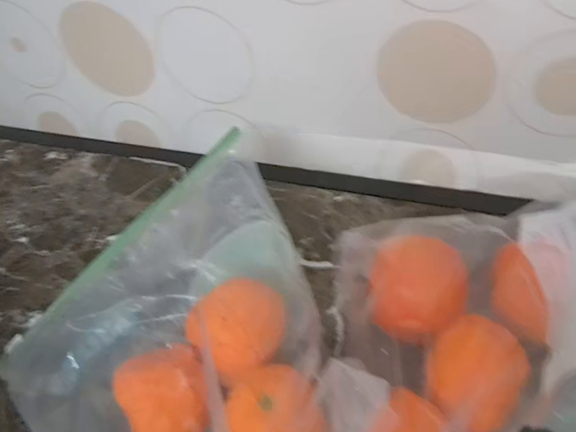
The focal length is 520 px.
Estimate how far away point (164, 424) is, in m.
0.333
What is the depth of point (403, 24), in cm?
42.9
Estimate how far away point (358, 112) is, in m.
0.507
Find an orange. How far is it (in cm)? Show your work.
Pixel: (474, 364)
Edges: (447, 415), (505, 329)
Size in the image = sqrt((505 - 447)^2 + (415 - 329)^2) = 104 px
Physical size: about 6.2 cm
Depth = focal length * physical size / size in the image = 520 * 6.2 / 104 = 31.0 cm
